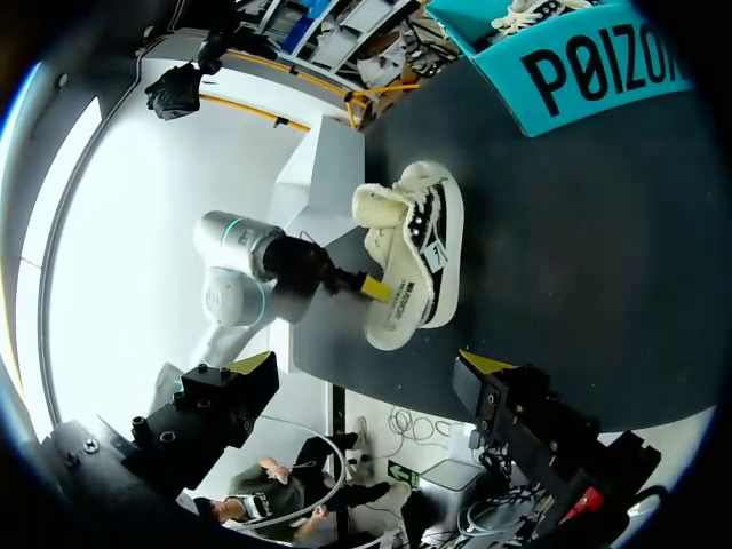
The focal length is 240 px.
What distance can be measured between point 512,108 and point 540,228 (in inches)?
5.94

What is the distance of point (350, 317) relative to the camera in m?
0.522

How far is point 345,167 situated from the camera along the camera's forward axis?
540 millimetres

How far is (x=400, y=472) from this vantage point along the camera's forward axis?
1133mm

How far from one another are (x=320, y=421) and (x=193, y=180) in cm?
208.1

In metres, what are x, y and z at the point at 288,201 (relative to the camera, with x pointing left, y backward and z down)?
(0.295, -0.839, -0.260)

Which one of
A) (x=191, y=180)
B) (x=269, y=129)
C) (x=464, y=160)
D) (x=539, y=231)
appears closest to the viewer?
(x=539, y=231)

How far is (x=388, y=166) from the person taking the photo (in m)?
0.502

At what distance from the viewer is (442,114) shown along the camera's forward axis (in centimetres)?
38.5

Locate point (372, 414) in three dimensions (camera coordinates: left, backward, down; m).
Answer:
(-0.028, -1.462, 0.985)

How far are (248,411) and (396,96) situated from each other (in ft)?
7.592

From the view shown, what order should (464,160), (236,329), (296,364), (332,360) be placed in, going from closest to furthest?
(464,160) < (236,329) < (332,360) < (296,364)

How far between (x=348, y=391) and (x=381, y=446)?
0.527 meters

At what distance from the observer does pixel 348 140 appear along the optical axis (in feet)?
1.864

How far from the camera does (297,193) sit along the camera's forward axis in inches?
34.20

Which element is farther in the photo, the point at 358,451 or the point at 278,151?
the point at 278,151

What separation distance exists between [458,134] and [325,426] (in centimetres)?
203.7

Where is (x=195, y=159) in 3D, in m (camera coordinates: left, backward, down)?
(1.305, -1.328, -0.847)

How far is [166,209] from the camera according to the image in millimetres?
1189

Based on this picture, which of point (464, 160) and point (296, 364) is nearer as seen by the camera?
point (464, 160)

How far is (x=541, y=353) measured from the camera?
208mm

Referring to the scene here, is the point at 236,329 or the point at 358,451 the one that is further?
the point at 358,451

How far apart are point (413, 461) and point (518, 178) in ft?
4.950
